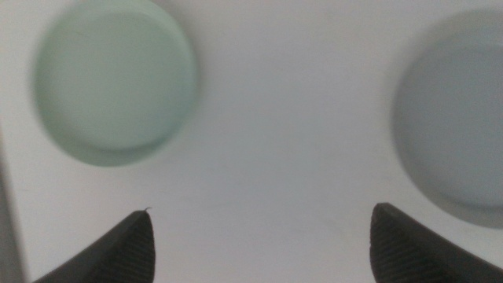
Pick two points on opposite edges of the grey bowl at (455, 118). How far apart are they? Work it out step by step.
True span ~ 19.0 cm
Opposite edges: (446, 20), (446, 211)
Span in pixels = 211 - 20 = 191 px
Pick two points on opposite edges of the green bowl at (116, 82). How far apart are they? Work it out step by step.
True span ~ 19.0 cm
Opposite edges: (34, 83), (198, 83)
Span in pixels = 198 - 34 = 164 px
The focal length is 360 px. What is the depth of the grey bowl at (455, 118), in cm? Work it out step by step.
Depth = focal length * true span / span in pixels = 360 * 19.0 / 191 = 35.8 cm
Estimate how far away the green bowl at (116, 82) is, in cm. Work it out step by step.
Depth = focal length * true span / span in pixels = 360 * 19.0 / 164 = 41.7 cm
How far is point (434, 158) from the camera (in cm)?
34.6
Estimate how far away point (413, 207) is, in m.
0.34
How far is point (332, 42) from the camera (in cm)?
37.2
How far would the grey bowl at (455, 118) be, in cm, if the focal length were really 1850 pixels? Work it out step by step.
Depth = focal length * true span / span in pixels = 1850 * 19.0 / 191 = 184.0 cm
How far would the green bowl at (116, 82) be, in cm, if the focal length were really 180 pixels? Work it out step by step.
Depth = focal length * true span / span in pixels = 180 * 19.0 / 164 = 20.9 cm
